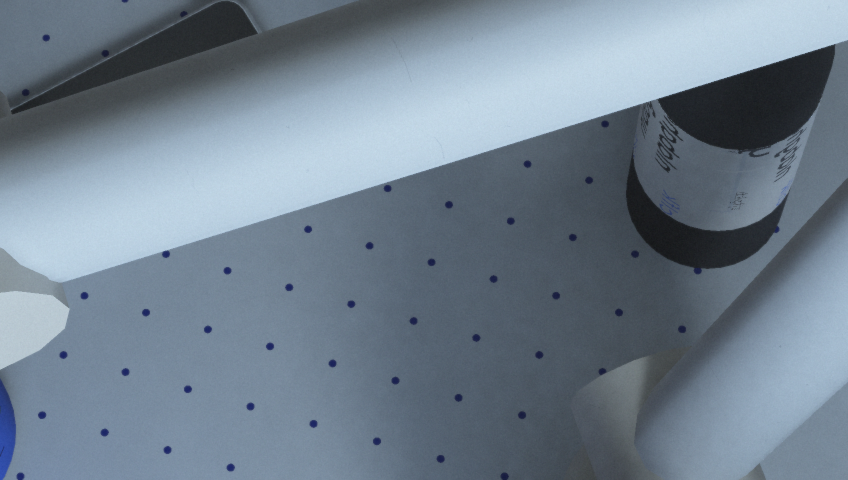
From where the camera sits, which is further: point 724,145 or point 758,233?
point 758,233

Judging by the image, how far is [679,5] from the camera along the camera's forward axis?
54.3cm

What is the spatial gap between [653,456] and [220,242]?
228mm

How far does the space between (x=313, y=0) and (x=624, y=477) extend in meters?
0.272

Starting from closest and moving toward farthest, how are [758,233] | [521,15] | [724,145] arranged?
[521,15], [724,145], [758,233]

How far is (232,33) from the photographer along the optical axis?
3.303ft

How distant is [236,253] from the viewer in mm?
983

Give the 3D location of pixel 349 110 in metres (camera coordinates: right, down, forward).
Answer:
(-0.016, -0.028, 0.563)

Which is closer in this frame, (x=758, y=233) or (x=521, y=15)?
(x=521, y=15)

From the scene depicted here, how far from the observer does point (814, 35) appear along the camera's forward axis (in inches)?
21.52

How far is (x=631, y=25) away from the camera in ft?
1.792

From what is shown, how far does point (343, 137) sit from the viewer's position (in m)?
0.566

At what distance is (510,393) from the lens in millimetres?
963

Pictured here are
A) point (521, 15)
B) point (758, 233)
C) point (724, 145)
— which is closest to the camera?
point (521, 15)

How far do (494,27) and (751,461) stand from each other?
293 millimetres

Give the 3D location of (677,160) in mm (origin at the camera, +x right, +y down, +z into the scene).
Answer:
(88, -28, 898)

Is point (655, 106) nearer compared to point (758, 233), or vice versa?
point (655, 106)

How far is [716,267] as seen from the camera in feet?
3.213

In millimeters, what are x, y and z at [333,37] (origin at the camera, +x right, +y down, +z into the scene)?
(-20, -44, 568)

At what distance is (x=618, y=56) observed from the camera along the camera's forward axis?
55.0cm

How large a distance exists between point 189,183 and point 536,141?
435mm

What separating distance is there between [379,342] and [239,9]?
14.5 cm

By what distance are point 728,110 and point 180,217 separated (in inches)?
12.22
